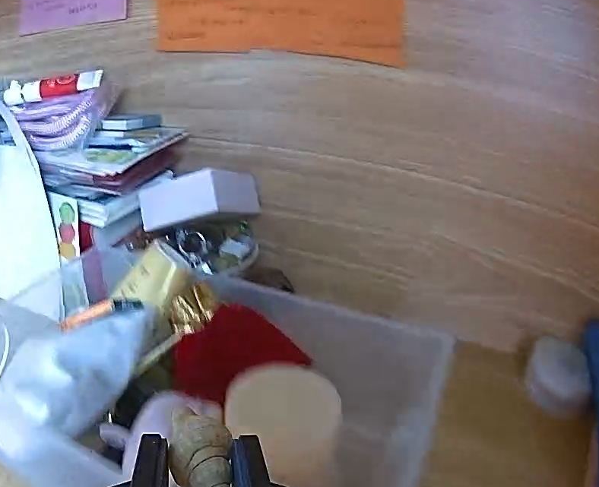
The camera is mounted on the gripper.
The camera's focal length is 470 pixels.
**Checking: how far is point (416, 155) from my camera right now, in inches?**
13.8 inches

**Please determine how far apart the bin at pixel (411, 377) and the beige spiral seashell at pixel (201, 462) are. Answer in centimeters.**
18.4 centimeters

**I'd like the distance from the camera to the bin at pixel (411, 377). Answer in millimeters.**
267 millimeters

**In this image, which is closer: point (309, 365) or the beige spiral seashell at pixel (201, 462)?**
The beige spiral seashell at pixel (201, 462)

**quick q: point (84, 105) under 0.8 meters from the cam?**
Yes

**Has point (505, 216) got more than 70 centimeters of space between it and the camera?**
No

